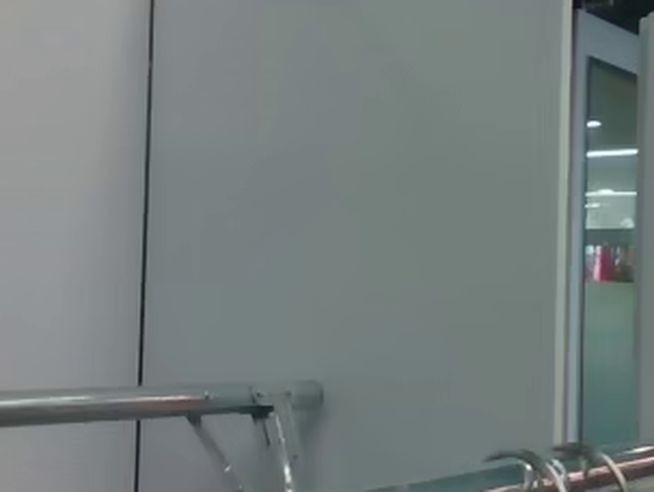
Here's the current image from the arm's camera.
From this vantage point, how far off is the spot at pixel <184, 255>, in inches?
About 48.4 inches.
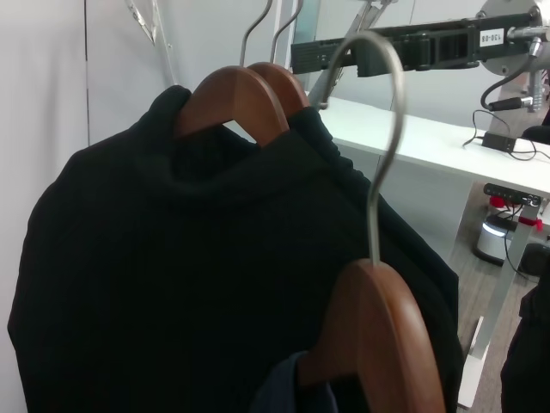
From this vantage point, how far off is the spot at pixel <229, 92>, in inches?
About 17.8 inches.
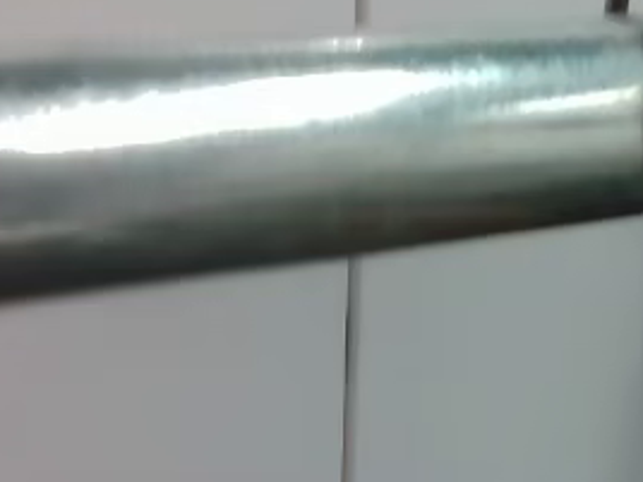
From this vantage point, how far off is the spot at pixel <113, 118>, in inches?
About 6.1 inches.
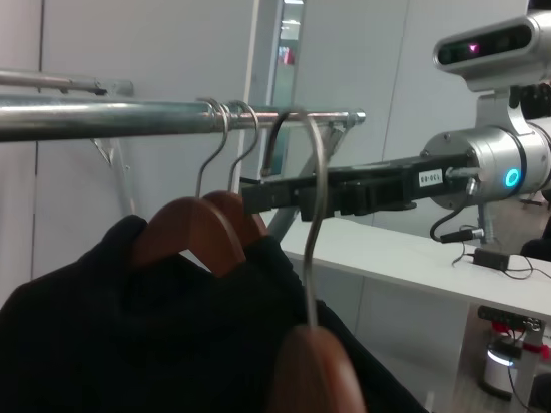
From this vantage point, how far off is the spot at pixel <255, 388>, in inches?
About 17.9 inches.
